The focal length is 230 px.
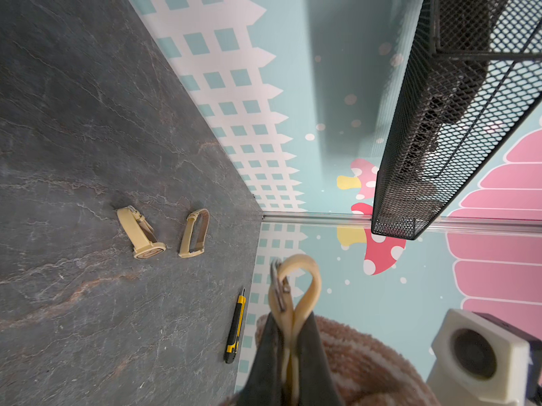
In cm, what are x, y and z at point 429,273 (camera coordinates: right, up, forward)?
(50.2, -21.0, 68.0)

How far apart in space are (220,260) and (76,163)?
34.3 centimetres

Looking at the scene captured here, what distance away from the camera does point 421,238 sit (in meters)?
0.728

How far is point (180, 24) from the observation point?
0.337 m

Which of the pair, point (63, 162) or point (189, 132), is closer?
point (63, 162)

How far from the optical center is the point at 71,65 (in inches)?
9.15

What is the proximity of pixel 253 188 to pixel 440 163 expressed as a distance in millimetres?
556

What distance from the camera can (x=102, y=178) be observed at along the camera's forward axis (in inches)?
10.48

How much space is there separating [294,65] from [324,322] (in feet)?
1.212

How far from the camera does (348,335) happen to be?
104mm

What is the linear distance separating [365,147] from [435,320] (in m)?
0.531

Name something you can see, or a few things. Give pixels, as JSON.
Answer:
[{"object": "beige watch", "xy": [300, 277]}]

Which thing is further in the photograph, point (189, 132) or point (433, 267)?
point (433, 267)

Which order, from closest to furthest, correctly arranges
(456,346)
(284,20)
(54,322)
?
(456,346) → (54,322) → (284,20)

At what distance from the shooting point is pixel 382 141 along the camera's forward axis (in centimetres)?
47.6

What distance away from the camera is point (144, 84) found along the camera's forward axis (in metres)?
0.314

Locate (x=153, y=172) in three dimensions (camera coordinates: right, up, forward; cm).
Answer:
(-16.4, 4.1, 33.5)

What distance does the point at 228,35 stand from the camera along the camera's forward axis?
34.0 cm
